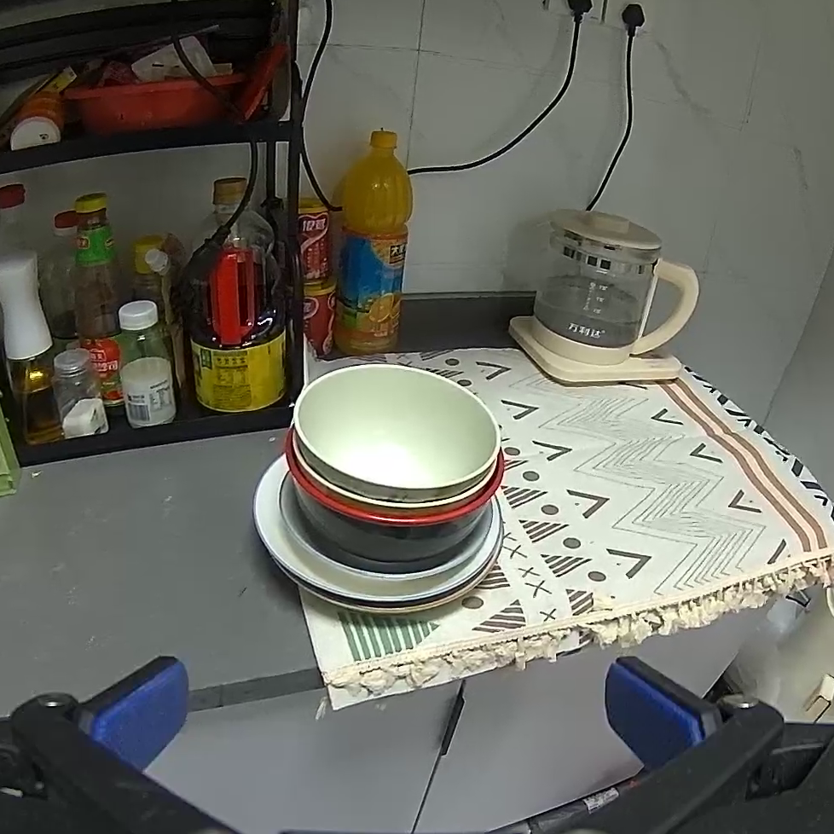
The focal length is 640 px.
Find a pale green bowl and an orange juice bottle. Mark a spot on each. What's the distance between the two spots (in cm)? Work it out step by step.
Pale green bowl: at (396, 432), depth ≈ 51.9 cm
Orange juice bottle: at (373, 249), depth ≈ 69.2 cm
Gap across the image ≈ 23.8 cm
Depth gap = 69.2 - 51.9 = 17.3 cm
Total distance = sqrt(gap across the image^2 + depth gap^2) = sqrt(23.8^2 + 17.3^2) = 29.4 cm
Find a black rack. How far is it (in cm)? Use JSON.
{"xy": [96, 146], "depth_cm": 44.1}
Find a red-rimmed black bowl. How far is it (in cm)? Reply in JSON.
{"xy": [396, 527], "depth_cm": 43.0}
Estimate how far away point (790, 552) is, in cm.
59.9
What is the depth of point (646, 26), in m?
0.644
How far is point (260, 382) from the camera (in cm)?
62.6
